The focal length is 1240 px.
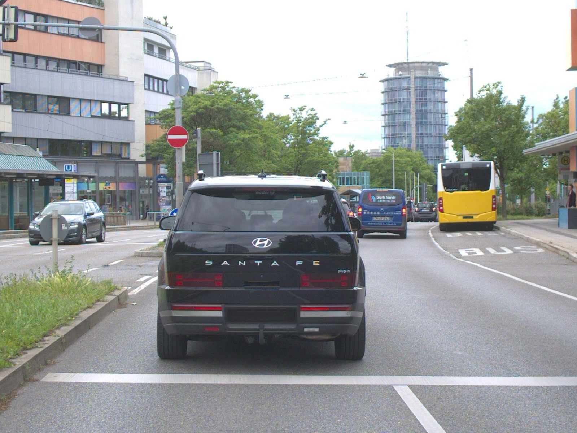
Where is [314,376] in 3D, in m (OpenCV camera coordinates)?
(0.22, 1.33, 10.43)

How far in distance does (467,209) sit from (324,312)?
45.1m

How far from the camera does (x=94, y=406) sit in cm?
895

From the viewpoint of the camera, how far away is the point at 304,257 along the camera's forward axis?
999 centimetres

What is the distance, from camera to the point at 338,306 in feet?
32.5

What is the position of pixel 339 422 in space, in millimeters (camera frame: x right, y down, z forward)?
(349, 1400, 8468)

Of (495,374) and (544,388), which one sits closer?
(544,388)

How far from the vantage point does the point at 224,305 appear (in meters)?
9.98

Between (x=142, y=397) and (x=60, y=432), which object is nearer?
(x=60, y=432)

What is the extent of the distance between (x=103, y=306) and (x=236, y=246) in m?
5.39

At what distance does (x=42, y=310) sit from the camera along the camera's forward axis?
12.6 meters

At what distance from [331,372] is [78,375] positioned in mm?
2153

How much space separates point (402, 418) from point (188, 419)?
4.88 feet

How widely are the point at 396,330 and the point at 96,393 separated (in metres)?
5.57

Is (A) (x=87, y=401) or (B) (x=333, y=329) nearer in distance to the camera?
(A) (x=87, y=401)

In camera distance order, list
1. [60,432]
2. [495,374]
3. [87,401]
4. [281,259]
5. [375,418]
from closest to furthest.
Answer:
[60,432] → [375,418] → [87,401] → [281,259] → [495,374]

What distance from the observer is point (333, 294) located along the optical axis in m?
9.98

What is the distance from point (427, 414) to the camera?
8714 millimetres

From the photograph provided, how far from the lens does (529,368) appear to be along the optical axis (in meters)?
11.2

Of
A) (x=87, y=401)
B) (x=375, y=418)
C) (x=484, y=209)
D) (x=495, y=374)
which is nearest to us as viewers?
(x=375, y=418)

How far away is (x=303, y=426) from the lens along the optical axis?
8.30 m

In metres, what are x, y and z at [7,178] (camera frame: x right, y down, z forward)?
(-15.52, -2.06, 68.01)

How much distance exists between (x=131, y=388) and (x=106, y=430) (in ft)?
5.79
